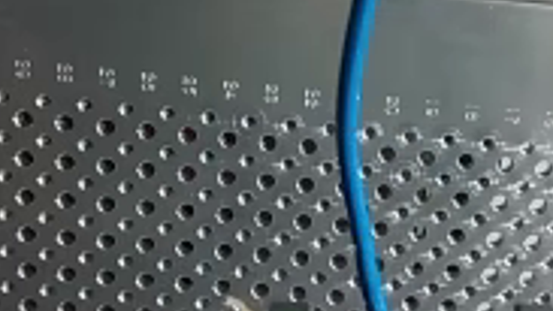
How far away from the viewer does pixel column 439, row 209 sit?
~458 mm
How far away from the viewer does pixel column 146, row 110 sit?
~465 mm
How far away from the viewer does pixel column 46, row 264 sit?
~491 mm
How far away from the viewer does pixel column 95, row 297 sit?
~492 mm
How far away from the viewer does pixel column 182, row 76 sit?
~458 mm
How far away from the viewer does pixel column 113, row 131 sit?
~469 mm
